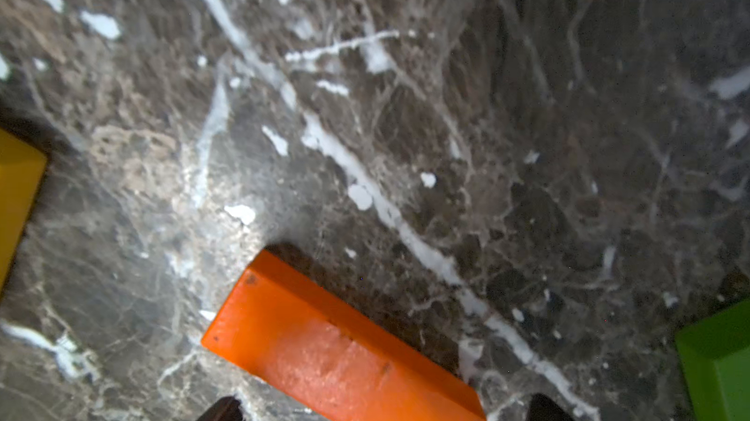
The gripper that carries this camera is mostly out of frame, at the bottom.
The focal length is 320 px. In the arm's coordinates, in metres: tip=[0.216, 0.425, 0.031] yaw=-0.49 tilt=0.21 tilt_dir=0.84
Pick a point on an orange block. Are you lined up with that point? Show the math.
Orange block: pixel (346, 365)
Going straight down, the gripper lands at: (379, 398)
Error right in the picture ≈ -0.010 m
Error up in the picture ≈ 0.010 m
Picture right, in the arm's axes = (cos(yaw), sin(yaw)) = (cos(-0.49), sin(-0.49)) = (0.882, -0.471)
Picture up, in the arm's axes = (-sin(yaw), cos(yaw)) = (0.471, 0.882)
Move = error right * picture right + error up * picture up = -0.010 * (0.882, -0.471) + 0.010 * (0.471, 0.882) = (-0.004, 0.014) m
New position = tip + move = (0.216, 0.425) + (-0.004, 0.014) = (0.212, 0.439) m
Distance to move = sqrt((-0.004)^2 + 0.014^2) = 0.015 m
Lined up (within 0.02 m)? 0.015 < 0.02, so yes
